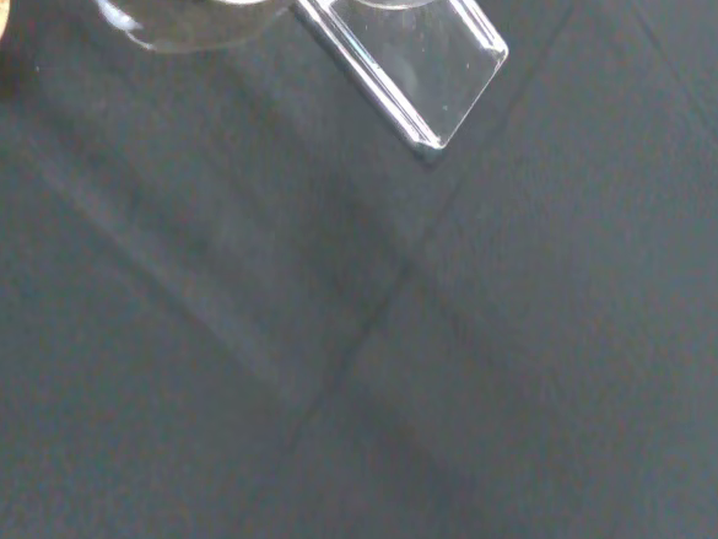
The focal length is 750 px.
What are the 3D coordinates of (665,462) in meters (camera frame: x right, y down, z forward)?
(0.203, 0.128, 0.501)

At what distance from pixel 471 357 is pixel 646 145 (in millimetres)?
244

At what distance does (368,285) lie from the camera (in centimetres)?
37.4

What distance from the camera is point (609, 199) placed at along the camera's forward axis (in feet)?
1.673

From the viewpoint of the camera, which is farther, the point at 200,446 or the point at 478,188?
the point at 478,188

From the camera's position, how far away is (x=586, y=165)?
50.0cm

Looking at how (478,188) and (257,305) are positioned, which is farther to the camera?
(478,188)

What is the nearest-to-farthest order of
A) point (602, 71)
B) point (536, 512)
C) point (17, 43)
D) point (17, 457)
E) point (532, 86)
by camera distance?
point (17, 457) → point (17, 43) → point (536, 512) → point (532, 86) → point (602, 71)

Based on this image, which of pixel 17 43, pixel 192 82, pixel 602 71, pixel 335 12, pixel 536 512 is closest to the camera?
pixel 17 43

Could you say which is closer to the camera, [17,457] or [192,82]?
[17,457]

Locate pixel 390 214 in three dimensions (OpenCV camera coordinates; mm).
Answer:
(17, -29, 390)

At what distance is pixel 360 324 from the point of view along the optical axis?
367 mm

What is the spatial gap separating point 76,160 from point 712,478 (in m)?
0.470

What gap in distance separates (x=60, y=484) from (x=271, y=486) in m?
0.088

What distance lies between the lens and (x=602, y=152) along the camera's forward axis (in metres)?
0.513

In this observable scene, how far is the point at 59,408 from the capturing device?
277 mm

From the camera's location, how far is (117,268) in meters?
0.299

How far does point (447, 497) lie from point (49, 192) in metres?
0.238

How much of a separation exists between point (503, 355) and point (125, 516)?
224 mm

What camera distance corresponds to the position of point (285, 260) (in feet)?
1.137

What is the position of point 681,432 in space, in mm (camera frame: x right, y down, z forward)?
(221, 112, 517)

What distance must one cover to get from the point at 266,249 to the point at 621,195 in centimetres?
28.7

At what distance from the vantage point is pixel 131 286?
0.988ft
